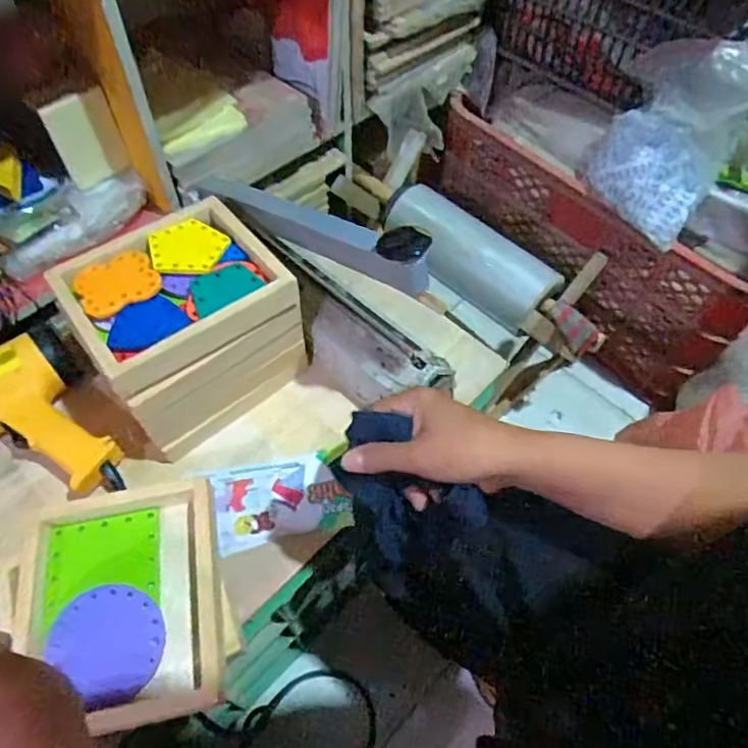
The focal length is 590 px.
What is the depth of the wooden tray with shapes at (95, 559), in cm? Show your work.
Endpoints: (116, 493), (116, 732)
Real size ≈ 19.7 cm
Size in pixels = 732 - 493 = 239 px
Distance = focal length * real size / size in pixels = 590 * 19.7 / 239 = 48.6 cm
